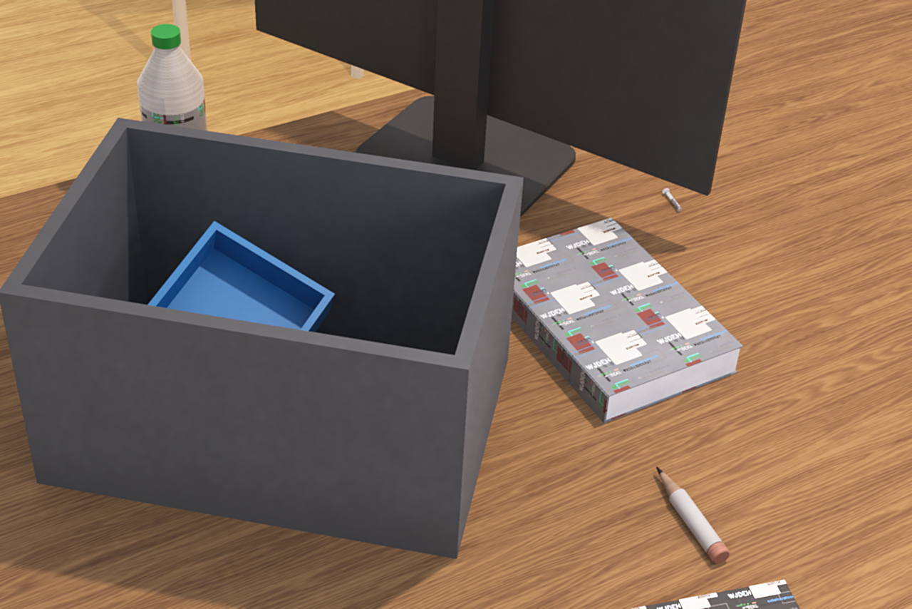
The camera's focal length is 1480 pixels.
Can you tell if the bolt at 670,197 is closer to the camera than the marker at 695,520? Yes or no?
No.

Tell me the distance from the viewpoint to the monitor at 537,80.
1.60 m.

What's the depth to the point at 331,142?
1.74 m.

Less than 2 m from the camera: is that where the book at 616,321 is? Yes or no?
Yes.

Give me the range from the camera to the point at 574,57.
1.56 m.

